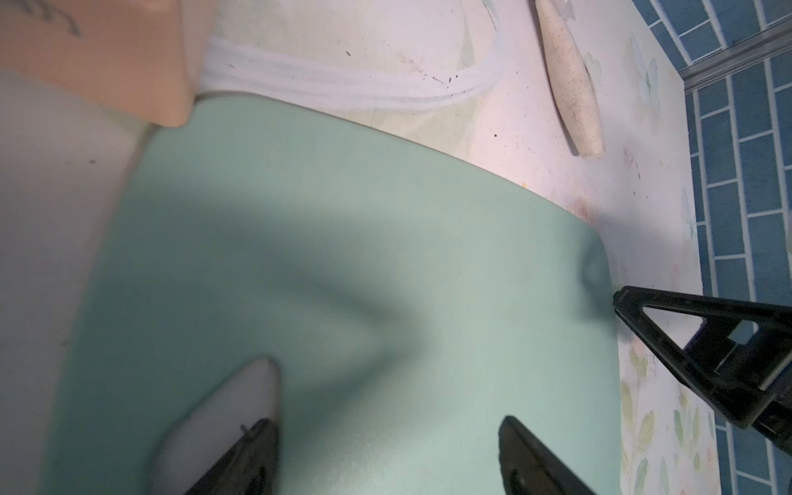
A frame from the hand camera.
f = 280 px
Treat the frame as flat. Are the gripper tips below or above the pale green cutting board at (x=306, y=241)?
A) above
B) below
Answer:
B
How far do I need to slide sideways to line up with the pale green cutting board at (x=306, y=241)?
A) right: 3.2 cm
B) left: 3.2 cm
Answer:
B
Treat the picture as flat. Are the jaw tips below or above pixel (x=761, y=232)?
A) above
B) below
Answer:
B
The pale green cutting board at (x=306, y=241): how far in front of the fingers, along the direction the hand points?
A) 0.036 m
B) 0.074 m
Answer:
A
